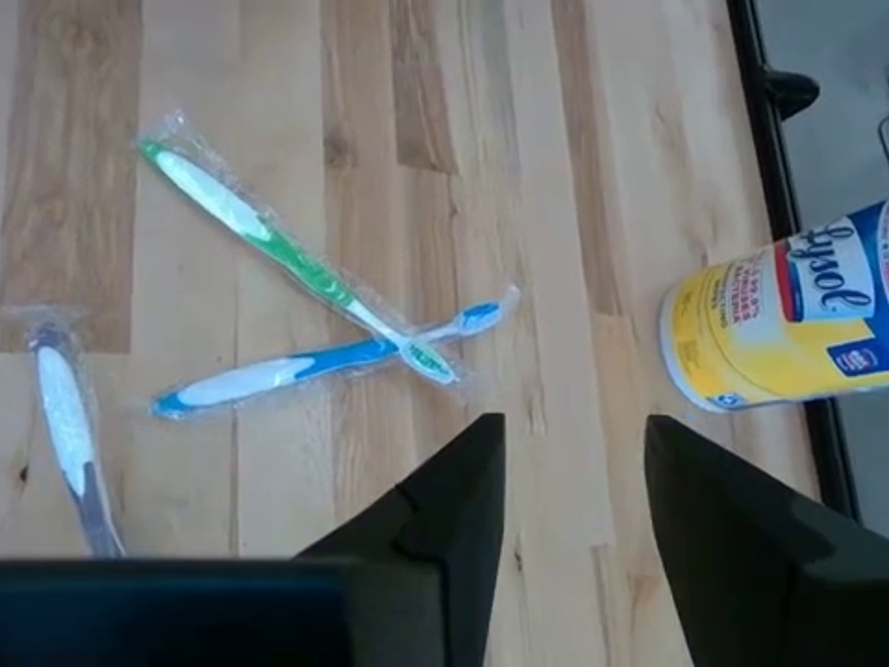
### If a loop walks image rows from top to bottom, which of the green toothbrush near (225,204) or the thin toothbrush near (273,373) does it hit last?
the thin toothbrush

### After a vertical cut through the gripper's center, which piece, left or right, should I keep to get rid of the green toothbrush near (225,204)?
right

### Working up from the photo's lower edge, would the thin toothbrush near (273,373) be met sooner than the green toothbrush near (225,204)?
yes

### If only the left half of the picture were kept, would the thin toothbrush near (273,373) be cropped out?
no

